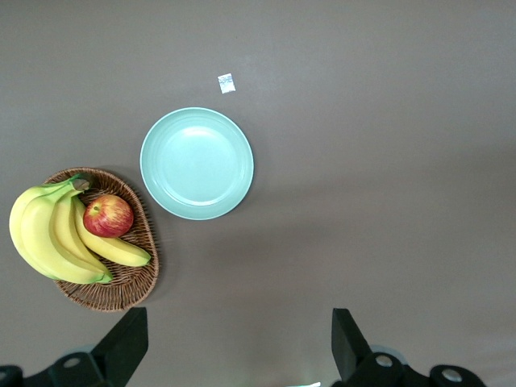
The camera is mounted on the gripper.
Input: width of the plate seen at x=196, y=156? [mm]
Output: 198 mm
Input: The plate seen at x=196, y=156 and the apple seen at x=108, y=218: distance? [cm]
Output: 18.0 cm
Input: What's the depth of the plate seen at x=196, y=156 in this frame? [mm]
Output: 565 mm
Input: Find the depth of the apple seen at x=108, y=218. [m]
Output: 0.513 m
